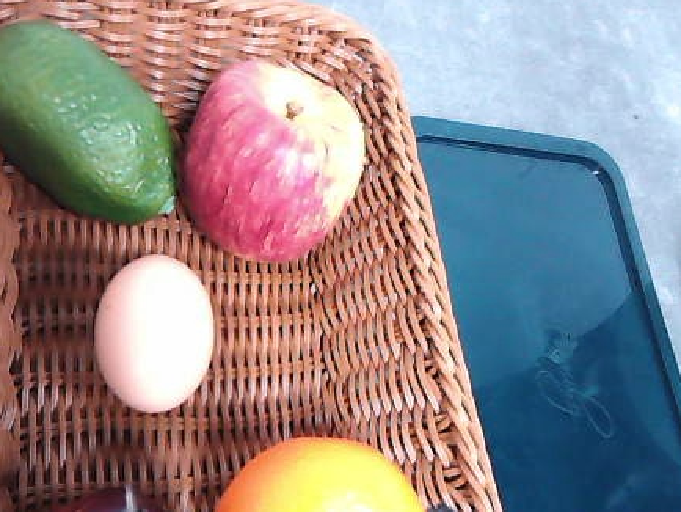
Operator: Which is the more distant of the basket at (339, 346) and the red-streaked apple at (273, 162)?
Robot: the basket
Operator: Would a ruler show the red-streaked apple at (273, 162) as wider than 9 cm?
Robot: no
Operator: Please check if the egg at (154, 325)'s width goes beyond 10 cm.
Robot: no
